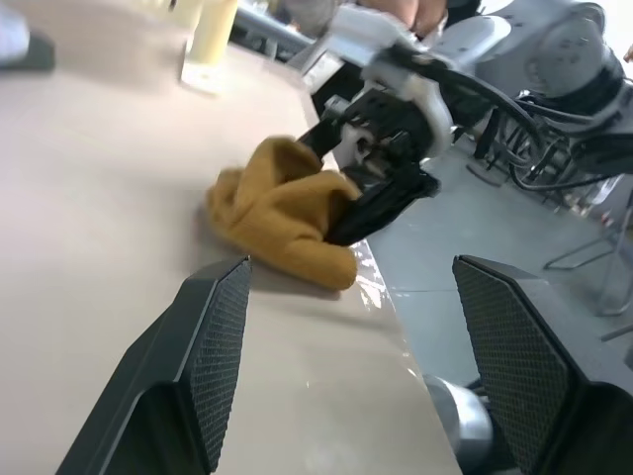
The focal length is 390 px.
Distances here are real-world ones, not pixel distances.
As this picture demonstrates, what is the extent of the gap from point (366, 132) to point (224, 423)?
19.1 centimetres

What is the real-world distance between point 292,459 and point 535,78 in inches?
10.60

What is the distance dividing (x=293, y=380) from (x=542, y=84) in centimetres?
25.0

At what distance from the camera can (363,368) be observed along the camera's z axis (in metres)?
0.184

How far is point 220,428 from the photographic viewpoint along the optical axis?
2.93 inches

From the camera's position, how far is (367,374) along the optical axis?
18.2 cm

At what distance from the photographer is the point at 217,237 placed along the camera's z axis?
0.701 feet

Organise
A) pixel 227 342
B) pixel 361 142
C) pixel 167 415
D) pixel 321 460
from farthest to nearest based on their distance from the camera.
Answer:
1. pixel 361 142
2. pixel 321 460
3. pixel 227 342
4. pixel 167 415

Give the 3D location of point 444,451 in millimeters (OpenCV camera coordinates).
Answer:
(55, 90, 164)

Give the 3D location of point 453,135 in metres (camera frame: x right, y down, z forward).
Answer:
(0.082, -0.063, 0.230)

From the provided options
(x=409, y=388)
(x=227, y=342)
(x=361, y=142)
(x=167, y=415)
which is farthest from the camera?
(x=361, y=142)

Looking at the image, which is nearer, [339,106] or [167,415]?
[167,415]

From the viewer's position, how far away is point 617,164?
27.7 centimetres

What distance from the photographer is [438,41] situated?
10.06 inches

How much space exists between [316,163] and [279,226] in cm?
6.5

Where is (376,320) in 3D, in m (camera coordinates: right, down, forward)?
(0.034, 0.044, 0.215)

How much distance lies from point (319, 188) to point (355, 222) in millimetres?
30

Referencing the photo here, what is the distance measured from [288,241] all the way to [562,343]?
0.498 feet

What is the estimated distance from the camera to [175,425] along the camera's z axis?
0.202ft

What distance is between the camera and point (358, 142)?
0.791 ft

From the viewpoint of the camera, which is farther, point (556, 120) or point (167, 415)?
point (556, 120)

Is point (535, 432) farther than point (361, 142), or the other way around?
point (361, 142)

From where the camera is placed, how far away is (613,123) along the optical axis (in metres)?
0.267
